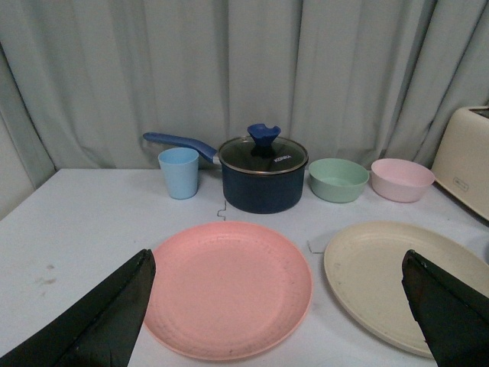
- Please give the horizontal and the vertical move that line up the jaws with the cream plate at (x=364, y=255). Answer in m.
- right 0.172 m; down 0.248 m
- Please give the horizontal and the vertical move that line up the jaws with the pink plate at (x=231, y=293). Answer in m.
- left 0.025 m; down 0.255 m
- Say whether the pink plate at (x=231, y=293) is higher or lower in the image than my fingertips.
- lower
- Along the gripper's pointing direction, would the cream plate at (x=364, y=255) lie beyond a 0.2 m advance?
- yes
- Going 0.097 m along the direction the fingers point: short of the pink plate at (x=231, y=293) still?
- yes
